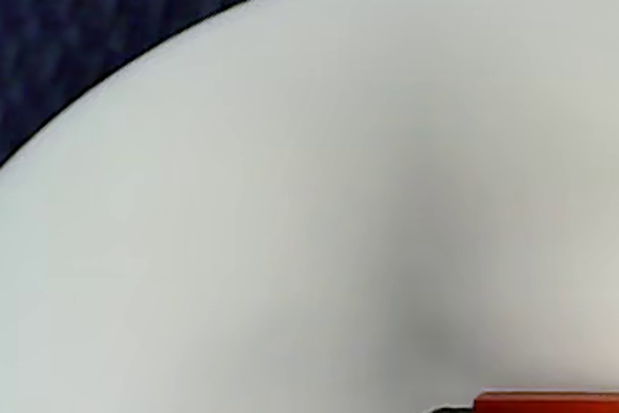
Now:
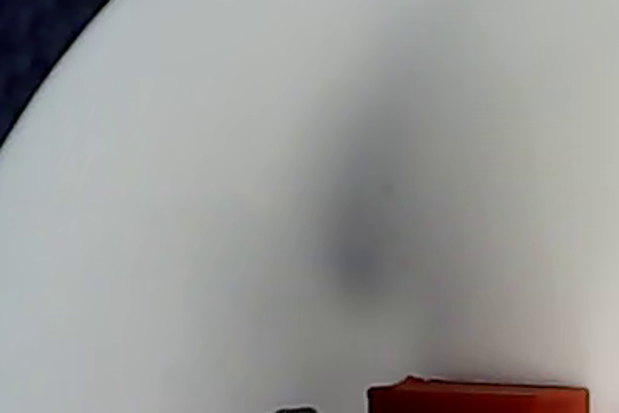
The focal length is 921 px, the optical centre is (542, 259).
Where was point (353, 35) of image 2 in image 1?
[84, 319]
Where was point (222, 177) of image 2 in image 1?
out of view
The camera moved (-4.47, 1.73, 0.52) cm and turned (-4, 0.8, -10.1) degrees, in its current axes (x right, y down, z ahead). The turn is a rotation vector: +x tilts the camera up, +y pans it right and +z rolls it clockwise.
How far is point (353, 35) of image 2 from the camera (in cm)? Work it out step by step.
In image 1: (84, 319)
Lens distortion: too large to triangulate
Depth ≈ 11.3 cm
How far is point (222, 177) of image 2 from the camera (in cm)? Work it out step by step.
In image 1: out of view, so can't triangulate
Depth ≈ 11.6 cm
